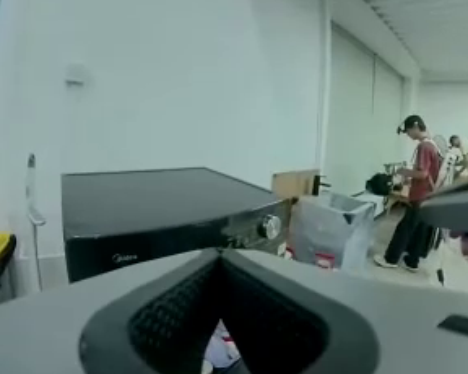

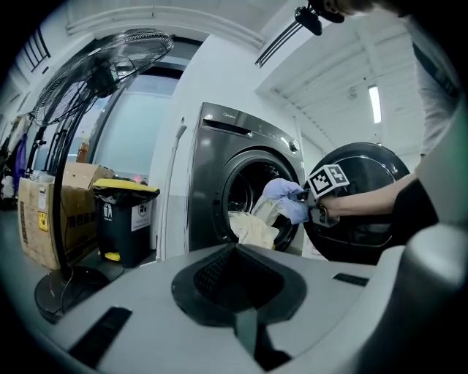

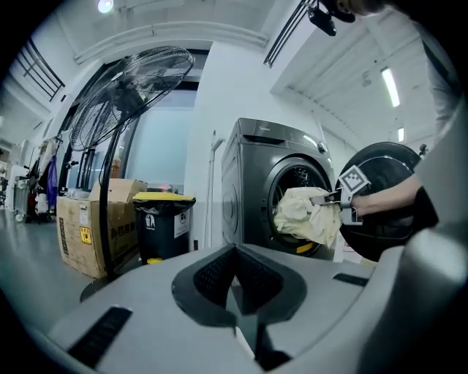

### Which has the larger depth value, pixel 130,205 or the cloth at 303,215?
pixel 130,205

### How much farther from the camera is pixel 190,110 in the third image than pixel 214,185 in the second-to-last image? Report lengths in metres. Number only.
1.17

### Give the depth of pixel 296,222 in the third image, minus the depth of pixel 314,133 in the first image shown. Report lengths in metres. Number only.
-1.76

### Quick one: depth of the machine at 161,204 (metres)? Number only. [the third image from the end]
0.61

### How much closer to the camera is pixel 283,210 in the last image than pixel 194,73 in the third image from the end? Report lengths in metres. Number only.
0.85

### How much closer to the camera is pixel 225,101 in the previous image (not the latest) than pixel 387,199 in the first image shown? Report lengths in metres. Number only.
2.54

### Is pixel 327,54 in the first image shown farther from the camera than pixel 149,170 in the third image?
yes

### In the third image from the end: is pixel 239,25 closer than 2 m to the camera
yes

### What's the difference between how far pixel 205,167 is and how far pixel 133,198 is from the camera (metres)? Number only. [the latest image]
0.45

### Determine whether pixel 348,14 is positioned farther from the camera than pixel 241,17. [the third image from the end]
yes

